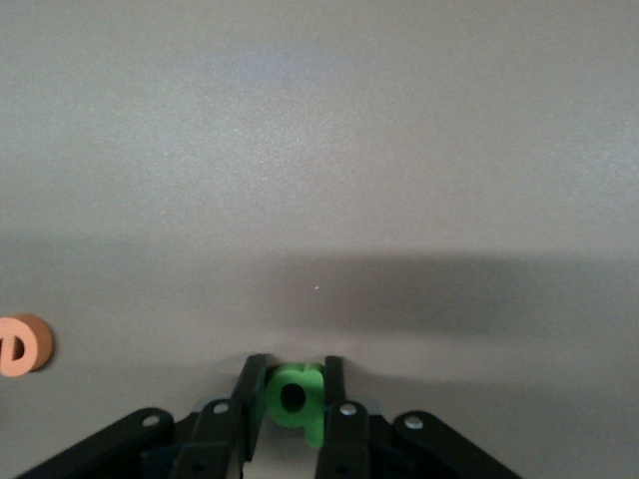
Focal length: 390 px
<question>What's the depth to pixel 152,149 (cm)? Format: JSON</question>
<answer>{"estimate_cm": 15.8}</answer>
<question>What's the depth to pixel 93,398 (cm)? Format: JSON</question>
<answer>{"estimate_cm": 16.6}</answer>
<question>What's the depth to pixel 153,379 (cm)? Format: JSON</question>
<answer>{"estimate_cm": 16.4}</answer>
<question>What's the depth to pixel 492,367 (cm)? Format: JSON</question>
<answer>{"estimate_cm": 15.4}</answer>
<question>What's the depth to pixel 438,397 (cm)? Format: JSON</question>
<answer>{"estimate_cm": 15.6}</answer>
